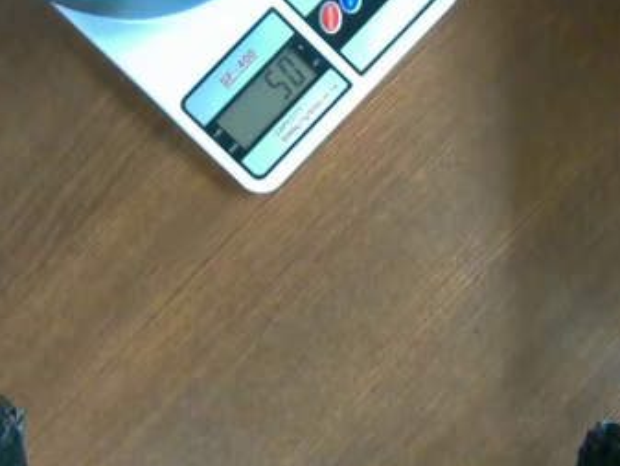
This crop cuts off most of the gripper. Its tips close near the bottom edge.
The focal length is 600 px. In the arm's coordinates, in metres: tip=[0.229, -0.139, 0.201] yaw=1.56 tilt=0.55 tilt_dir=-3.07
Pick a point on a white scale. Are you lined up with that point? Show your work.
White scale: at (258, 69)
Where the gripper would land: (326, 341)
Offset right in the image ≈ -0.035 m
Offset up in the image ≈ 0.135 m
Image right, in the arm's axes = (cos(yaw), sin(yaw)) = (cos(1.56), sin(1.56)) = (0.011, 1.000)
Image up, in the arm's axes = (-sin(yaw), cos(yaw)) = (-1.000, 0.011)
Move = offset right × image right + offset up × image up = -0.035 × (0.011, 1.000) + 0.135 × (-1.000, 0.011) = (-0.135, -0.034) m
Goal = tip + move = (0.229, -0.139) + (-0.135, -0.034) = (0.094, -0.173) m
Length of the move = √((-0.135)² + (-0.034)²) = 0.139 m
Lined up (within 0.02 m)? 0.139 ≥ 0.02, so no
